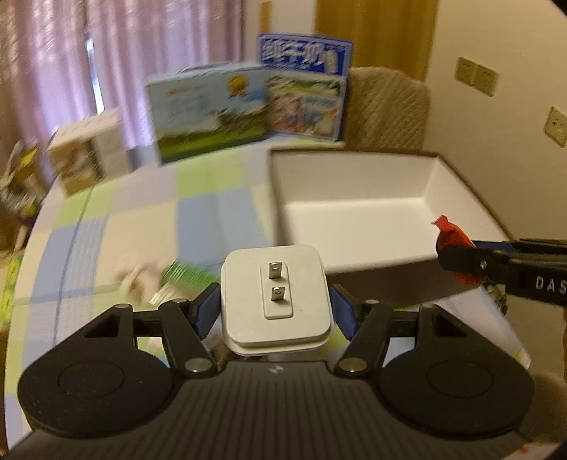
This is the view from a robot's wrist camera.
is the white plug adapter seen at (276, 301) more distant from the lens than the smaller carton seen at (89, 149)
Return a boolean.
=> False
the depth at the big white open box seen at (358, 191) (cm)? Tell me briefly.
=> I'd say 48.4 cm.
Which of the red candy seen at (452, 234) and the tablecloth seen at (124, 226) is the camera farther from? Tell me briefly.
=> The tablecloth is deeper.
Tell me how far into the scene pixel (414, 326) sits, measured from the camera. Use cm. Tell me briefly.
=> About 8.4 cm.
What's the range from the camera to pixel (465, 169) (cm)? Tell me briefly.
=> I'd say 75.3 cm.
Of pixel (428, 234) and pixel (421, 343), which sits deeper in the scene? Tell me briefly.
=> Pixel (428, 234) sits farther back.
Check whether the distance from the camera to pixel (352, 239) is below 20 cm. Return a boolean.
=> False
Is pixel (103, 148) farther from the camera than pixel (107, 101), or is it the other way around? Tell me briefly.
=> Pixel (107, 101) is farther.
